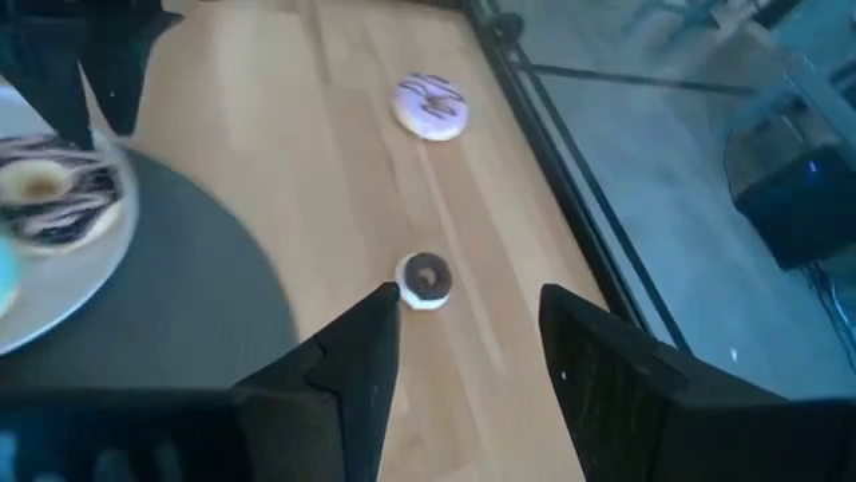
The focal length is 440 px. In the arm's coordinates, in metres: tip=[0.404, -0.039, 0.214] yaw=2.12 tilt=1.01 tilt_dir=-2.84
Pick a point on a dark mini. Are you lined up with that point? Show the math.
Dark mini: at (427, 279)
Going straight down, the gripper lands at: (314, 451)
Error right in the picture ≈ 0.069 m
Error up in the picture ≈ 0.131 m
Picture right, in the arm's axes = (cos(yaw), sin(yaw)) = (cos(2.12), sin(2.12)) = (-0.522, 0.853)
Picture up, in the arm's axes = (-sin(yaw), cos(yaw)) = (-0.853, -0.522)
Move = error right × picture right + error up × picture up = 0.069 × (-0.522, 0.853) + 0.131 × (-0.853, -0.522) = (-0.148, -0.010) m
Target = tip + move = (0.404, -0.039) + (-0.148, -0.010) = (0.256, -0.049) m
Length of the move = √((-0.148)² + (-0.010)²) = 0.148 m
Lined up (within 0.02 m)? 0.148 ≥ 0.02, so no
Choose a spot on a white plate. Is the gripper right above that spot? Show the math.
White plate: at (80, 289)
Going straight down, the gripper lands at: (314, 451)
Error right in the picture ≈ -0.155 m
Error up in the picture ≈ 0.074 m
Picture right, in the arm's axes = (cos(yaw), sin(yaw)) = (cos(2.12), sin(2.12)) = (-0.522, 0.853)
Picture up, in the arm's axes = (-sin(yaw), cos(yaw)) = (-0.853, -0.522)
Move = error right × picture right + error up × picture up = -0.155 × (-0.522, 0.853) + 0.074 × (-0.853, -0.522) = (0.018, -0.171) m
Target = tip + move = (0.404, -0.039) + (0.018, -0.171) = (0.422, -0.210) m
Length of the move = √(0.018² + (-0.171)²) = 0.172 m
Lined up (within 0.02 m)? 0.172 ≥ 0.02, so no
